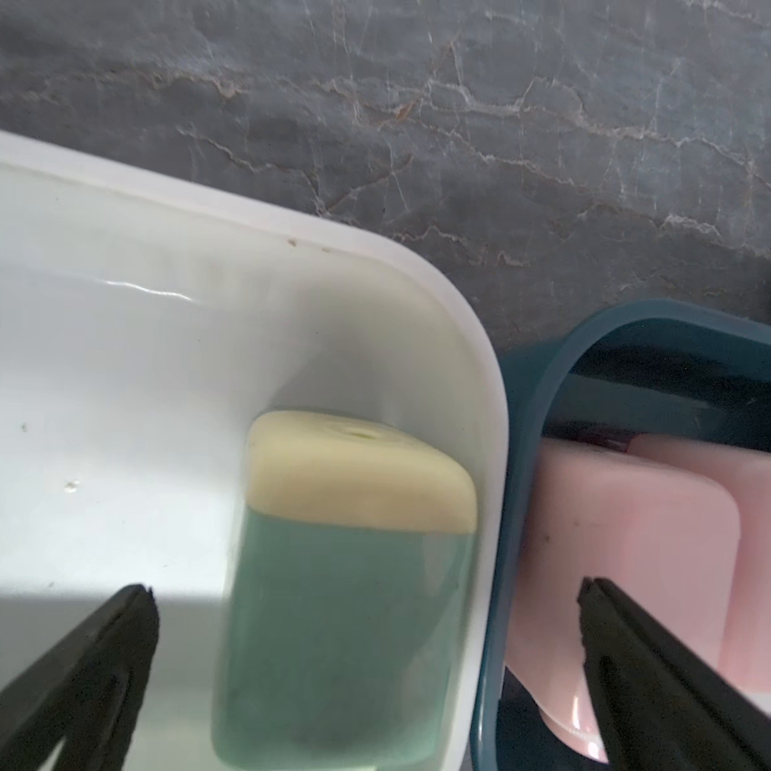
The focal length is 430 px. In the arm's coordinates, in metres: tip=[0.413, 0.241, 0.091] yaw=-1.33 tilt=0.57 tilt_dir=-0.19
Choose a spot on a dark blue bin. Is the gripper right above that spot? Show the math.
Dark blue bin: pixel (674, 392)
Spot straight below the gripper: (366, 619)
Error right in the picture ≈ 0.175 m
Error up in the picture ≈ 0.050 m
Picture right, in the arm's axes = (cos(yaw), sin(yaw)) = (cos(-1.33), sin(-1.33)) = (0.238, -0.971)
Picture up, in the arm's axes = (-sin(yaw), cos(yaw)) = (0.971, 0.238)
Move = error right × picture right + error up × picture up = 0.175 × (0.238, -0.971) + 0.050 × (0.971, 0.238) = (0.090, -0.158) m
New position = tip + move = (0.413, 0.241) + (0.090, -0.158) = (0.503, 0.083) m
Length of the move = √(0.090² + (-0.158)²) = 0.182 m
Lined up (within 0.02 m)? 0.182 ≥ 0.02, so no
